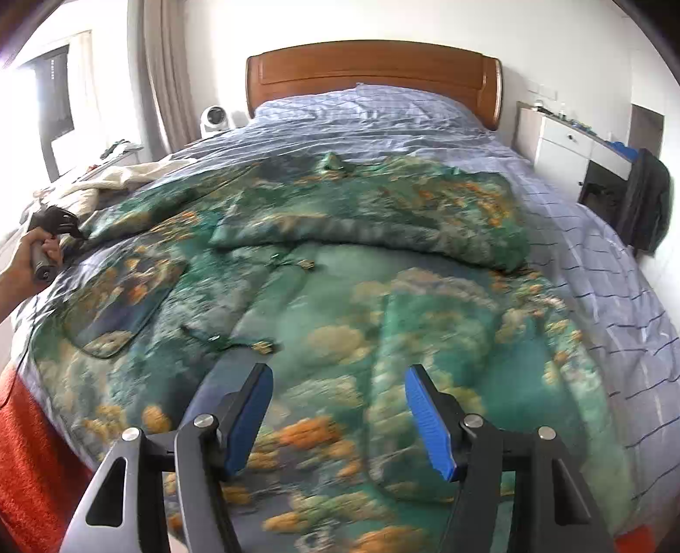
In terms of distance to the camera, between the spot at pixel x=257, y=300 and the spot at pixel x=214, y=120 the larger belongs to the spot at pixel x=214, y=120.
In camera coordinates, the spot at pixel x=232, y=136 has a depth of 41.5 in.
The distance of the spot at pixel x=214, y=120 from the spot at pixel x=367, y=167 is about 80.0 in.
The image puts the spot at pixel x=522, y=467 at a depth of 2.0 in.
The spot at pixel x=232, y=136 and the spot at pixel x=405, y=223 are 45.3 in apart.
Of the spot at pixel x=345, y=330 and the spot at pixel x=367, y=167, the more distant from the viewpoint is the spot at pixel x=367, y=167.
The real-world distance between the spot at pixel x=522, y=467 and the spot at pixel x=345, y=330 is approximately 5.2 in.
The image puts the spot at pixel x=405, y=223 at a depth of 10.1 in.
